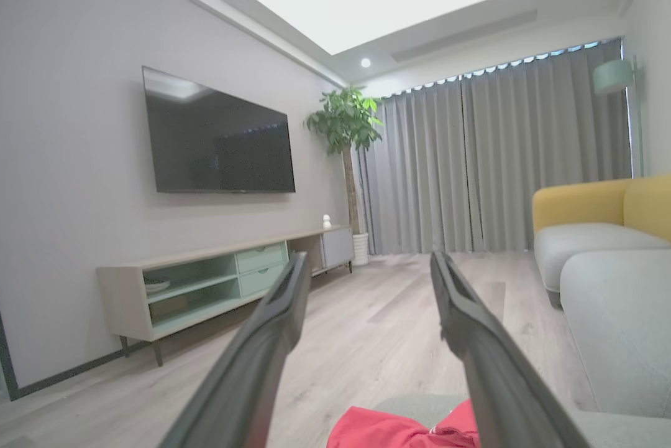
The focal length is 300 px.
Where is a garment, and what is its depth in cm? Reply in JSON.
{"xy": [400, 430], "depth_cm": 33.5}
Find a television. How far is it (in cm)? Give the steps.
Position in the image: (219, 146)
Opposite edges: (218, 192), (219, 91)
Apparent span = sqrt((219 - 218)**2 + (192 - 91)**2) = 101 px
Actual span ~ 72.6 cm
Distance from the camera = focal length * actual span / apparent span = 300 * 72.6 / 101 = 215.6 cm
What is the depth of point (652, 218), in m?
1.771
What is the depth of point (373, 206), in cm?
412.8
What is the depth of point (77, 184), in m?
1.492
